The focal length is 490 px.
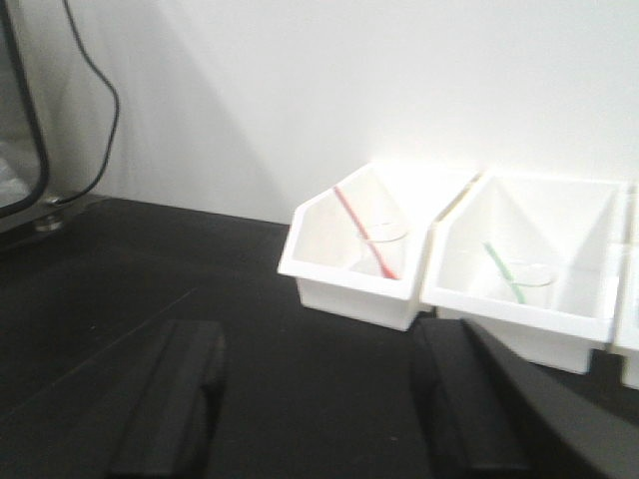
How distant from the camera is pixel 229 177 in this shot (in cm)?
84.0

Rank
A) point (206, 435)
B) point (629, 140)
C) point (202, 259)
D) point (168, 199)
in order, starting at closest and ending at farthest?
1. point (206, 435)
2. point (629, 140)
3. point (202, 259)
4. point (168, 199)

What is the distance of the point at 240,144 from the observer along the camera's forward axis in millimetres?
801

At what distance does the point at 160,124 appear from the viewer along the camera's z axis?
0.88 metres

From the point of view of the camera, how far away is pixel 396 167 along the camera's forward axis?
26.47 inches

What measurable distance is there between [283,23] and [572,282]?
1.632 ft

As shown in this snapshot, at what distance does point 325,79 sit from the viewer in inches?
26.78

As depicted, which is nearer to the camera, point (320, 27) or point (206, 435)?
point (206, 435)

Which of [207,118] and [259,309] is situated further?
[207,118]

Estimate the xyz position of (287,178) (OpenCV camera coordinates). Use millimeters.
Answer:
(-50, -74, 779)

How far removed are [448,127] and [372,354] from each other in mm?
307

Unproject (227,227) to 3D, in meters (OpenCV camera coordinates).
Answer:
(-0.153, 0.004, 0.821)

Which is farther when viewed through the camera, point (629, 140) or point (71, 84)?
point (71, 84)

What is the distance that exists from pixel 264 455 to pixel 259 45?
1.825 feet

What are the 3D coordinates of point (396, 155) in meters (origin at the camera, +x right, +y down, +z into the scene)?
(0.106, -0.094, 0.668)

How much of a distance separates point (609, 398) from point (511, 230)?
0.24 meters

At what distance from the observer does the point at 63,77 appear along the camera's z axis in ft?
3.18

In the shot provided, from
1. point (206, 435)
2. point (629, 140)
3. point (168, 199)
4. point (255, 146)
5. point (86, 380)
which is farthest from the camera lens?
point (168, 199)

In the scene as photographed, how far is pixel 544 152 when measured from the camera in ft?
1.88

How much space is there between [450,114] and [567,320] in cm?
30.5

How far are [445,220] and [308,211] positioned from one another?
154 millimetres

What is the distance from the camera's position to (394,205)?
671mm

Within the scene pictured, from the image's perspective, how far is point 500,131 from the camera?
58.8 cm
